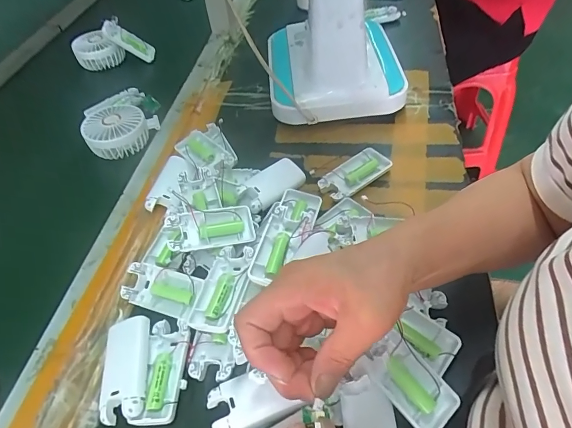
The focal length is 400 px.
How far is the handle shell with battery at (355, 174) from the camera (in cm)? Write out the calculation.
Endpoints: (322, 192), (381, 153)
True span ~ 8.9 cm
Span in pixels = sqrt((381 - 322)**2 + (192 - 153)**2) = 71 px
Distance = focal length * true span / span in pixels = 400 * 8.9 / 71 = 50.1 cm
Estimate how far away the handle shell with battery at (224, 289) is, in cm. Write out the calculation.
Endpoints: (245, 246), (208, 332)
True span ~ 9.5 cm
Span in pixels = sqrt((245 - 208)**2 + (332 - 246)**2) = 94 px
Distance = focal length * true span / span in pixels = 400 * 9.5 / 94 = 40.4 cm
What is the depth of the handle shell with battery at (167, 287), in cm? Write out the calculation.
Endpoints: (127, 269), (198, 293)
True span ~ 7.9 cm
Span in pixels = sqrt((198 - 127)**2 + (293 - 269)**2) = 75 px
Distance = focal length * true span / span in pixels = 400 * 7.9 / 75 = 42.1 cm
